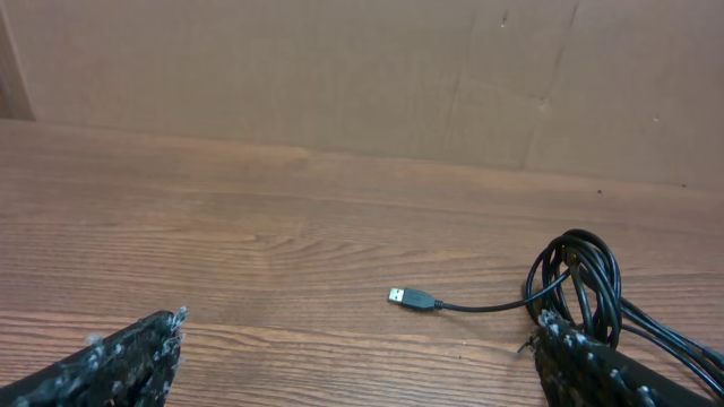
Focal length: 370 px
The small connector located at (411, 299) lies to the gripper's right.
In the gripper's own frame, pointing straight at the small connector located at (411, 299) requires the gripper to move down.
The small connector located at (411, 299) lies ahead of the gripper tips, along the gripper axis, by 7 inches.
